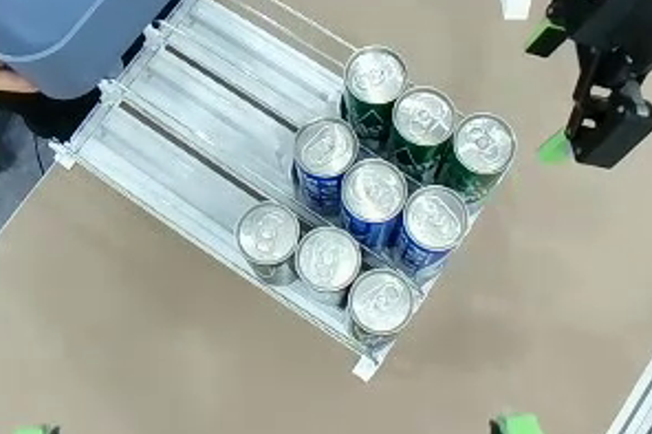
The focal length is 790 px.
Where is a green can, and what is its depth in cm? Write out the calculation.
Pixel: (424, 115)
Edges: (392, 131), (449, 137)
Span in pixels = √((449 − 392)² + (137 − 131)²) = 57 px
Real span ≈ 4.6 cm
Depth = focal length × real span / span in pixels = 790 × 4.6 / 57 = 63.8 cm
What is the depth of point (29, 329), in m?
0.746
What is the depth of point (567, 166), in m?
0.751
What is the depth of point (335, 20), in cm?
80.7
